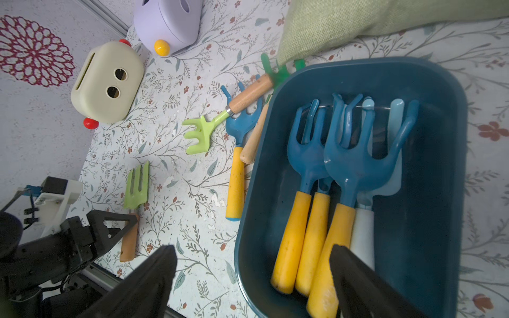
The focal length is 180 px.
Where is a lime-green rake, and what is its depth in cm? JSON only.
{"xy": [136, 195], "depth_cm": 38.1}
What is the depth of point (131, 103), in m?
0.504
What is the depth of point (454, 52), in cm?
19.8
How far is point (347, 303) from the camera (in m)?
0.083
